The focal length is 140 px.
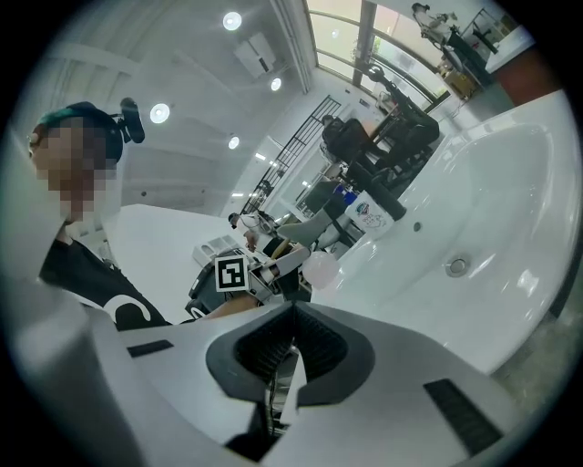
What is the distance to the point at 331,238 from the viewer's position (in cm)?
100.0

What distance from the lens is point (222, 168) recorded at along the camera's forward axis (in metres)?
5.526

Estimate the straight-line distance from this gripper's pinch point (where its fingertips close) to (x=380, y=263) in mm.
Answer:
264

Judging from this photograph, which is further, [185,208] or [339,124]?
[185,208]

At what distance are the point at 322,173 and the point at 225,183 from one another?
188.35 inches

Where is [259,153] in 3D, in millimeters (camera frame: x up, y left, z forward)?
(3880, 1688, 6056)

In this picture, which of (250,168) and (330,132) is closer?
(330,132)

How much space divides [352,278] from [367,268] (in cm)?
4.4

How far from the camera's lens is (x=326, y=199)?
1.324 meters

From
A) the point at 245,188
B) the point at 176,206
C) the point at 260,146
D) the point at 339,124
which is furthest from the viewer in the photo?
the point at 245,188

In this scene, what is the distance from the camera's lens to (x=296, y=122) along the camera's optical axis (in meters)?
5.263

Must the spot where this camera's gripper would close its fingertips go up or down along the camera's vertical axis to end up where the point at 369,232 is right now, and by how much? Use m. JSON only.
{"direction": "up", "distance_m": 0.056}

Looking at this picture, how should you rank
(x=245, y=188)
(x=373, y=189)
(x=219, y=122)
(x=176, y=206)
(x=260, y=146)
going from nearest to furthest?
1. (x=373, y=189)
2. (x=219, y=122)
3. (x=176, y=206)
4. (x=260, y=146)
5. (x=245, y=188)

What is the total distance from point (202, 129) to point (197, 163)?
1344 millimetres

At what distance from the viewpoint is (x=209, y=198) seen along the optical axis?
6087 millimetres

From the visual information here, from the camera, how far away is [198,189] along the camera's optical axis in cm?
528.1

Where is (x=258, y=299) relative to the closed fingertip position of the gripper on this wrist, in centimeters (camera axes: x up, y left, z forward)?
(-6.8, 5.8, 12.6)

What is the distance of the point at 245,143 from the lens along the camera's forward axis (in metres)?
5.419

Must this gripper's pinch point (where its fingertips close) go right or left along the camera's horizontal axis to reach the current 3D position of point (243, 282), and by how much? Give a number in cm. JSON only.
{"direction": "left", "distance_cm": 7.9}

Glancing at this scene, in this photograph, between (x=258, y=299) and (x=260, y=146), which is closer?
(x=258, y=299)

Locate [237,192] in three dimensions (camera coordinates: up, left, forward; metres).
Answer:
(2.135, 2.992, 6.826)

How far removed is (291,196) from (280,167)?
150.7 centimetres

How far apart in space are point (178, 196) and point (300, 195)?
546.9 centimetres

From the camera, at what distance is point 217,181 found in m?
5.768

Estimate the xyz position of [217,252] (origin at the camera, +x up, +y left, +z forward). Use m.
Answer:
(-0.369, 1.483, 2.450)

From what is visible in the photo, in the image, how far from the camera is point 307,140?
5391mm

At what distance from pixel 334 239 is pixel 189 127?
585.2 cm
